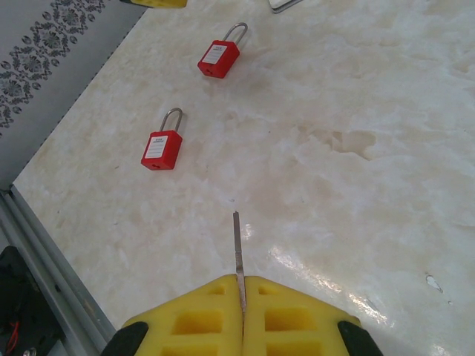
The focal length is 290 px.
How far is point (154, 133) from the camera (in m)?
0.37
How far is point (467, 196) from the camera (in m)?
0.21
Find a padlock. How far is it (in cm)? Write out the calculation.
Pixel: (223, 52)
Opposite edges: (213, 41), (237, 57)
Size in the image = √((237 - 213)² + (57 - 41)²) = 29 px
Actual size ≈ 3.9 cm
Distance = focal length · actual size / size in the image = 290 · 3.9 / 29 = 39.0 cm
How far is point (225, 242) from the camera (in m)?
0.28
